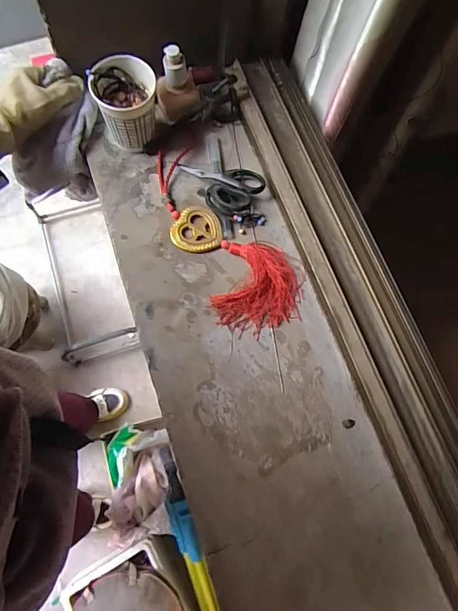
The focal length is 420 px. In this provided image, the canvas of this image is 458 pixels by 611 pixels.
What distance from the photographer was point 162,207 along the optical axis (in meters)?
0.500

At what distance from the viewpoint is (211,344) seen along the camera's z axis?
0.456 m

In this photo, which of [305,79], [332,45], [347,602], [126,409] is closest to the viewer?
[347,602]

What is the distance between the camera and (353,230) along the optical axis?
1.598 feet

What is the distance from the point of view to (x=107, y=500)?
1.287 metres

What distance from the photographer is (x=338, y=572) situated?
15.32 inches

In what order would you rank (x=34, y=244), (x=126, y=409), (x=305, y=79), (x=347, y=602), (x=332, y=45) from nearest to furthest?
(x=347, y=602), (x=332, y=45), (x=305, y=79), (x=126, y=409), (x=34, y=244)

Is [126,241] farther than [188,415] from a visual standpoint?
Yes

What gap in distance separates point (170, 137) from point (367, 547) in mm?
502

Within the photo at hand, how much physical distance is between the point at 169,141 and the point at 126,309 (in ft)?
3.355

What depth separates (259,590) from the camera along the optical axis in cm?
38.0

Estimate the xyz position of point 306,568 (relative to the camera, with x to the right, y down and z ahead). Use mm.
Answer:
(71, 243, 389)

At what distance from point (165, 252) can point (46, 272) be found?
1.194 m

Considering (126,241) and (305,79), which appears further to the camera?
(305,79)

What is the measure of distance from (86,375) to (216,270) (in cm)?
110.1

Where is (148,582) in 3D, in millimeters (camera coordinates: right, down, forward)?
(-202, 696, 1057)

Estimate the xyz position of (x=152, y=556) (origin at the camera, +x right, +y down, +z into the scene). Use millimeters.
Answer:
(-205, 678, 1135)

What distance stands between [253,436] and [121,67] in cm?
43.0

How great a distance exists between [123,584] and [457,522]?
0.952 m

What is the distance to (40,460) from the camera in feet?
1.497

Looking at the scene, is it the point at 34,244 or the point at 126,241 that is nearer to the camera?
the point at 126,241

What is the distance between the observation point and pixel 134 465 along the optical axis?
49.33 inches

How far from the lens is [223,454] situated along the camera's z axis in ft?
1.380
